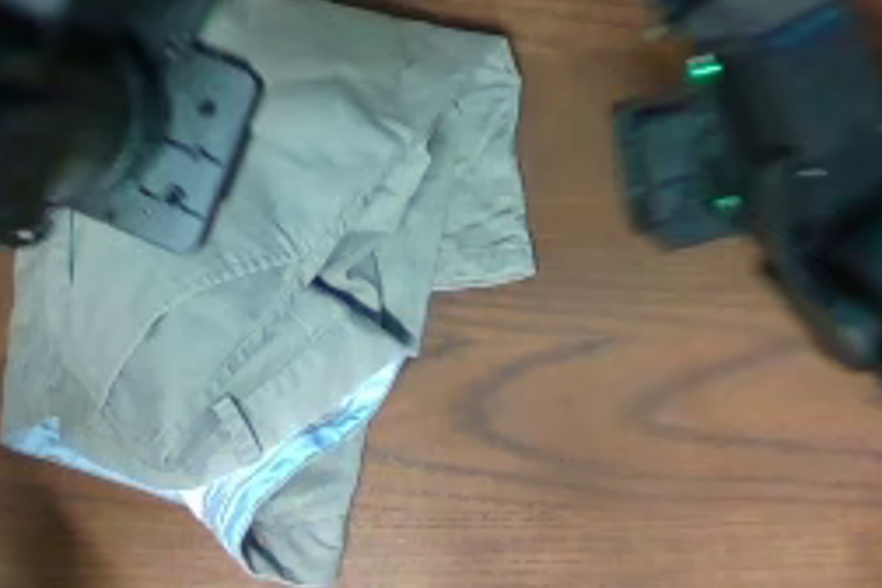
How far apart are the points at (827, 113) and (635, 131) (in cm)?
15.4
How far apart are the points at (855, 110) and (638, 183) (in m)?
0.164
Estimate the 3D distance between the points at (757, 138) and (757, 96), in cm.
1.9
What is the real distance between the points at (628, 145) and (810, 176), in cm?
15.1
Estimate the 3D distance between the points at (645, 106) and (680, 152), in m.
0.028
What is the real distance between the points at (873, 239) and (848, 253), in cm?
1.1
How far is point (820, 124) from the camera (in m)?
0.585
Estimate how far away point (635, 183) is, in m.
0.738
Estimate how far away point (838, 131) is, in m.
0.588
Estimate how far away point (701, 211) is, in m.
0.725
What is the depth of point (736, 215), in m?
0.677
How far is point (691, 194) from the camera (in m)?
0.722
